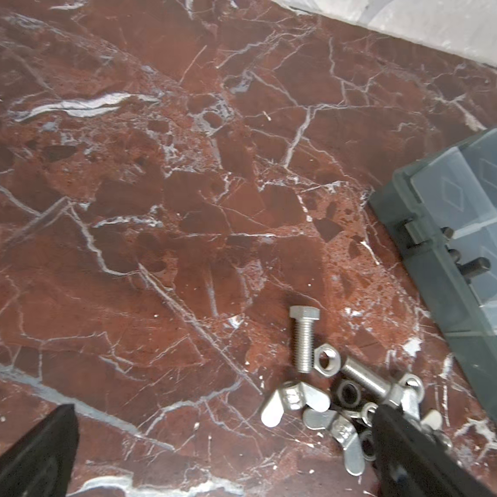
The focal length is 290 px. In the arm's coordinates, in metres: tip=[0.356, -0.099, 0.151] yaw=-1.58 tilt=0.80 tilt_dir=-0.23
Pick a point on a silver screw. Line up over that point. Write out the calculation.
Silver screw: pixel (305, 314)
Going straight down, the gripper lands at: (185, 386)
Gap right in the image ≈ 0.094 m
Gap up in the image ≈ 0.050 m
Image right, in the arm's axes = (cos(yaw), sin(yaw)) = (cos(-1.58), sin(-1.58)) = (-0.009, -1.000)
Image up, in the arm's axes = (-sin(yaw), cos(yaw)) = (1.000, -0.009)
Move = gap right × image right + gap up × image up = 0.094 × (-0.009, -1.000) + 0.050 × (1.000, -0.009) = (0.049, -0.094) m
Target = tip + move = (0.356, -0.099) + (0.049, -0.094) = (0.405, -0.193) m
Length of the move = √(0.049² + (-0.094)²) = 0.106 m
Lined up to begin with (within 0.02 m)? 0.106 ≥ 0.02, so no
